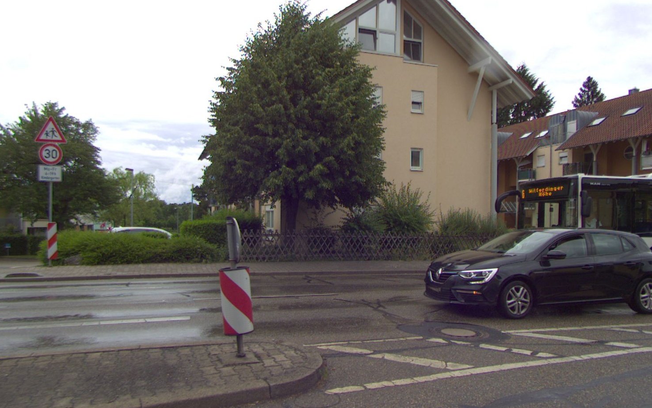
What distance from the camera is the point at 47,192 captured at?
3202 cm

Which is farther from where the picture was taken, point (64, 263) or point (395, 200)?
point (395, 200)

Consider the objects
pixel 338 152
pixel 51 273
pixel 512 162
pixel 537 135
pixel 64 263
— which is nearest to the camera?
pixel 51 273

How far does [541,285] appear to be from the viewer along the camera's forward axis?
7444 millimetres

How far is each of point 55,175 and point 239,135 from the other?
5.48 m

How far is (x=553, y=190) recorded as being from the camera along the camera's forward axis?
1302 cm

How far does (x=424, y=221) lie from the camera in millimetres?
18611

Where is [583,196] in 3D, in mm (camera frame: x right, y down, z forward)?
(6818, -188, 12092)

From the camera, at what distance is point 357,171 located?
569 inches

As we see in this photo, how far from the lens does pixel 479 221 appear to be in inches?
852

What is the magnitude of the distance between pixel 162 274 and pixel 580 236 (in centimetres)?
938

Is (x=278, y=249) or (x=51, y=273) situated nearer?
(x=51, y=273)

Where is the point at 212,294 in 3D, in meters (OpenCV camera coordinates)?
(-4.08, 3.10, 15.31)

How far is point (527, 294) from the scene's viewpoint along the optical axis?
23.6 feet

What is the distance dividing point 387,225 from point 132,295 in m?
10.2

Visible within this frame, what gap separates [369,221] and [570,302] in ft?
29.0

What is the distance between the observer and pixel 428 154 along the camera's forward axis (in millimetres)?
22530

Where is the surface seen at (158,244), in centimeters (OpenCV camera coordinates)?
(-534, 122, 1352)

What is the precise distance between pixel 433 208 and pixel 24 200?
2786 cm

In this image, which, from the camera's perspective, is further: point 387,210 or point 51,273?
point 387,210

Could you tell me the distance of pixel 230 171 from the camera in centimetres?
1418

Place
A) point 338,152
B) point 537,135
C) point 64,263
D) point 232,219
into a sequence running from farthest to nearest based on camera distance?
point 537,135
point 232,219
point 338,152
point 64,263

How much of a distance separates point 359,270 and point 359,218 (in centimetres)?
402
